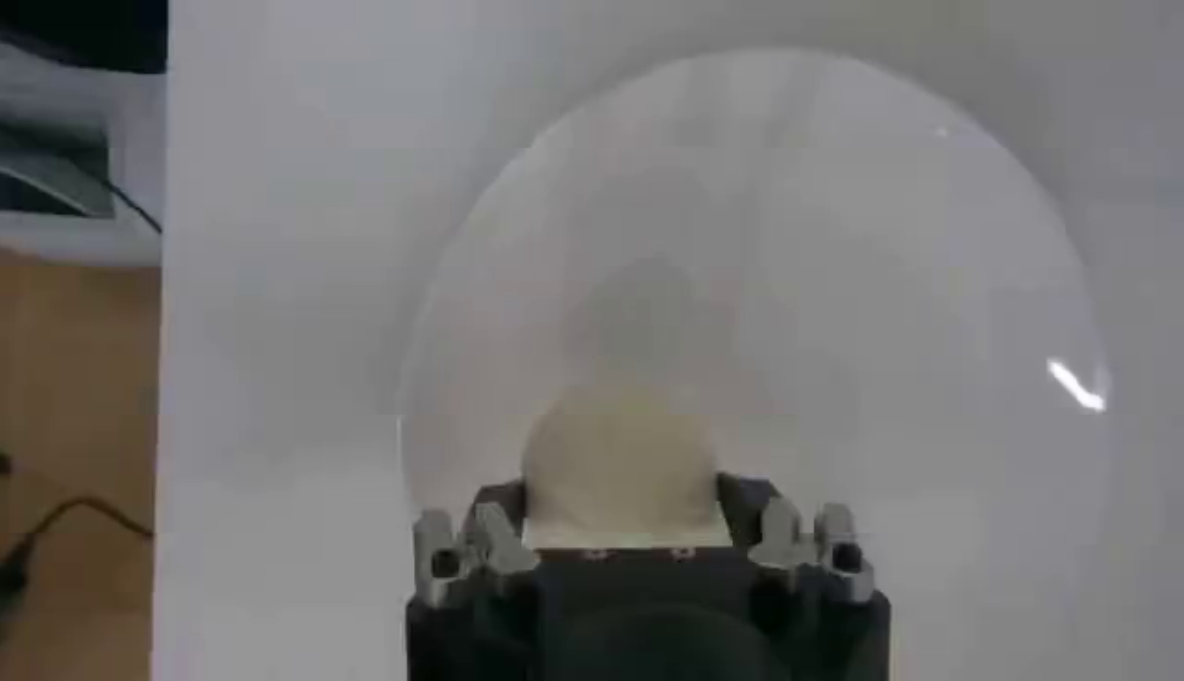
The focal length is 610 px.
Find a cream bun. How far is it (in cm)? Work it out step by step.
Location: (620, 463)
Opposite edges: (522, 468), (715, 468)
Size in pixels = 715 - 522 = 193 px
Actual size ≈ 6.3 cm
Distance = focal length * actual size / size in pixels = 610 * 6.3 / 193 = 19.9 cm
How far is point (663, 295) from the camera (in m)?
0.26
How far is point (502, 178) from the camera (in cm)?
22.5
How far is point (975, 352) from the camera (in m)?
0.27
